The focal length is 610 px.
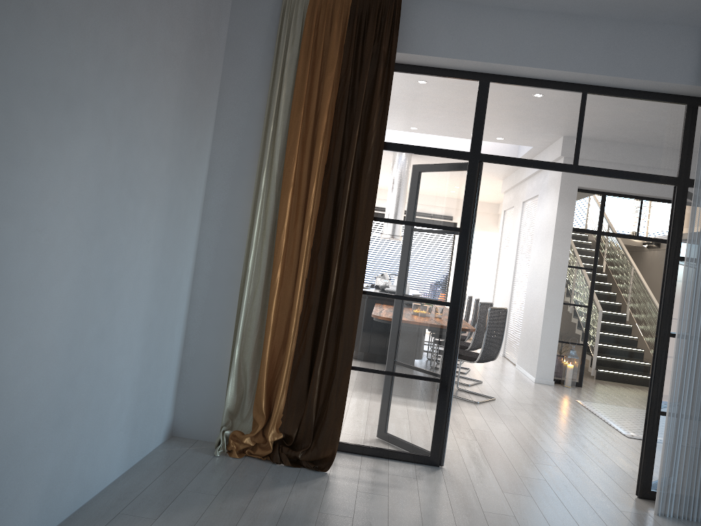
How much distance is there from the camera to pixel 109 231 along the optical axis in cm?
276

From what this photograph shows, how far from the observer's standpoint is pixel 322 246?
3879 mm

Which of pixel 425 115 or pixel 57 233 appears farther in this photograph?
pixel 425 115

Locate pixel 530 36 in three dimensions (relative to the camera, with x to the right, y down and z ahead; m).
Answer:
(1.17, -1.37, 3.94)

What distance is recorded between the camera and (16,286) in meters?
2.12

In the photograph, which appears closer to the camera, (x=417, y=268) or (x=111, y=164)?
(x=111, y=164)

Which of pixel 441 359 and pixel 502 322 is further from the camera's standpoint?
pixel 502 322

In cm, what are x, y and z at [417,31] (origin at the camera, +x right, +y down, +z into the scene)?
(44, -142, 399)

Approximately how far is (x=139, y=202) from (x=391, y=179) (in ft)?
5.85

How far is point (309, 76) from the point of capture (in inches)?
157

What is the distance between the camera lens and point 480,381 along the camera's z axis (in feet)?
25.1

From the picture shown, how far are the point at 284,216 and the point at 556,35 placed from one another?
212 centimetres

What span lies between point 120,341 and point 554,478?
3033mm

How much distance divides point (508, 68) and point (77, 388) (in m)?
3.18

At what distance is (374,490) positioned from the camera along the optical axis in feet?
11.6

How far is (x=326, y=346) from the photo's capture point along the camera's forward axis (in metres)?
3.82

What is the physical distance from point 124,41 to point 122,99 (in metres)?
0.25

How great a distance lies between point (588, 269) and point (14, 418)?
25.0 ft

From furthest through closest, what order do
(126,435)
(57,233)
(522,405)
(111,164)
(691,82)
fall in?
(522,405), (691,82), (126,435), (111,164), (57,233)

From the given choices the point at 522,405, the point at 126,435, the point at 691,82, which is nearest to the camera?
the point at 126,435

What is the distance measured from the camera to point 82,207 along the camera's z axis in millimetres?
2493

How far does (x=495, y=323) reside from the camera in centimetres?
649

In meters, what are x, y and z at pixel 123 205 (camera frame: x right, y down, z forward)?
(-1.07, -0.19, 2.87)
